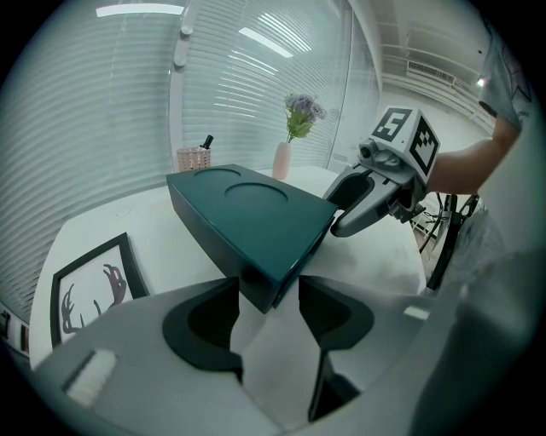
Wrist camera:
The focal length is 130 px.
### Judge whether the pink pen holder lies more than 18 in away from the camera. Return a boolean.
false

### Point to any box.
(x=247, y=212)

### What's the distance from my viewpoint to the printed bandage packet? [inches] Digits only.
can't see any printed bandage packet

